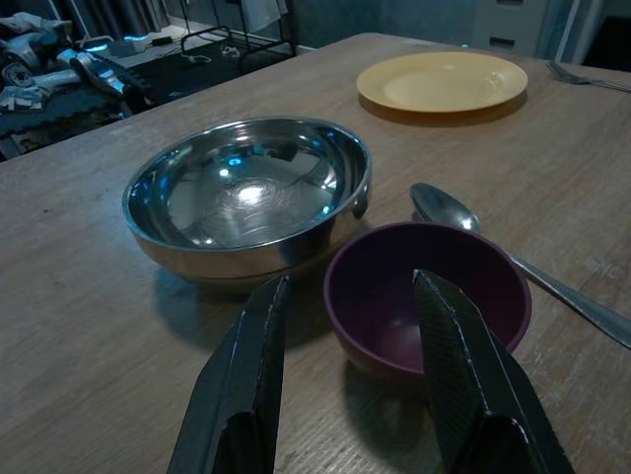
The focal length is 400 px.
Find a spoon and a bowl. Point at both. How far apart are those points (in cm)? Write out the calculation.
Spoon: at (435, 204), depth ≈ 31.9 cm
Bowl: at (246, 202), depth ≈ 31.5 cm
Offset in the image plane ≈ 14.8 cm
Depth offset = 31.9 − 31.5 = 0.4 cm
Total distance = √(offset in the image plane² + depth offset²) = √(14.8² + 0.4²) = 14.8 cm
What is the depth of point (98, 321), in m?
0.270
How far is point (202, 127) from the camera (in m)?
0.502
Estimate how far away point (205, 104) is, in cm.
56.7
